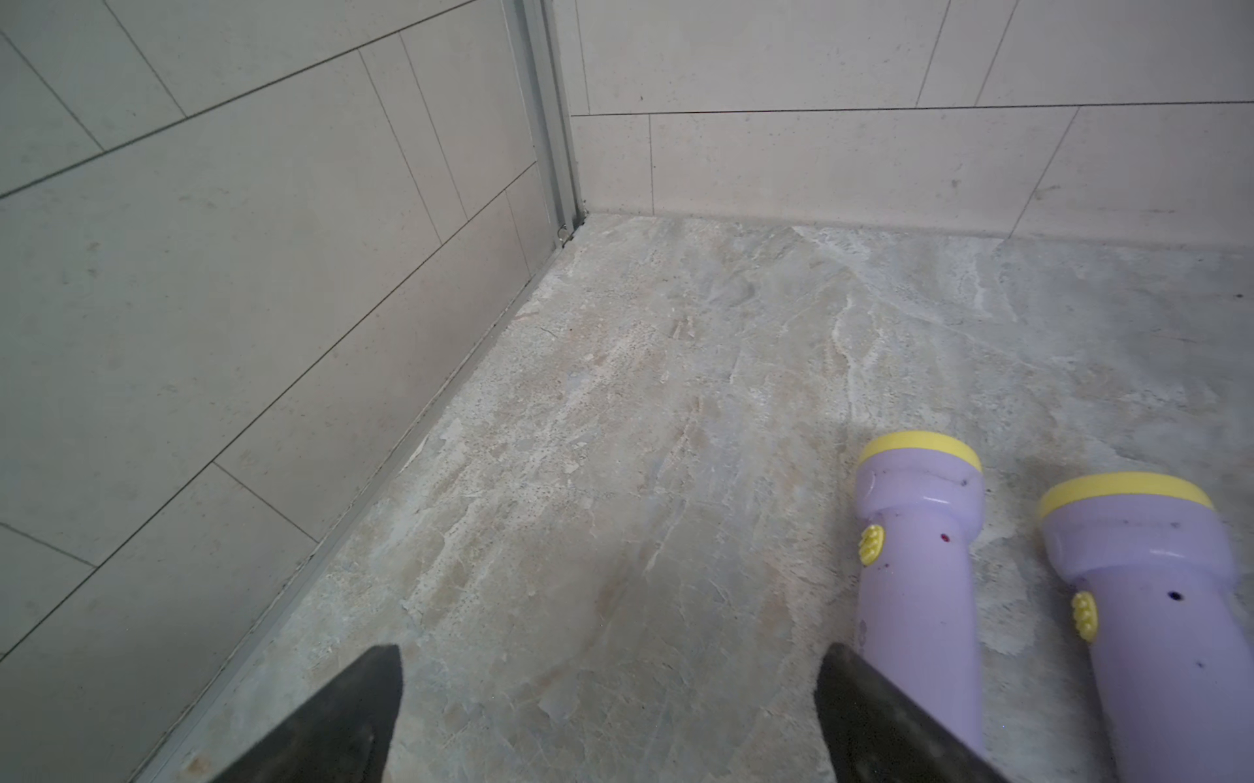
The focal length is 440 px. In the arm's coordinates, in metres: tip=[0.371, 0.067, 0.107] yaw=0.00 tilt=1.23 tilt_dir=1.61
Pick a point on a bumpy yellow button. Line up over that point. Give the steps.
Bumpy yellow button: at (1081, 605)
Spot straight below the gripper: (642, 745)
Offset right in the image ≈ 0.163 m
Offset up in the image ≈ 0.032 m
Image right, in the arm's axes = (cos(yaw), sin(yaw)) = (cos(0.00), sin(0.00)) = (1.000, 0.000)
Image up, in the arm's axes = (-sin(yaw), cos(yaw)) = (0.000, 1.000)
Move = offset right × image right + offset up × image up = 0.163 × (1.000, 0.000) + 0.032 × (0.000, 1.000) = (0.163, 0.032) m
Target = tip + move = (0.371, 0.067) + (0.163, 0.032) = (0.534, 0.099) m
Distance to move = √(0.163² + 0.032²) = 0.166 m
Already lined up (within 0.02 m)? 0.166 ≥ 0.02, so no
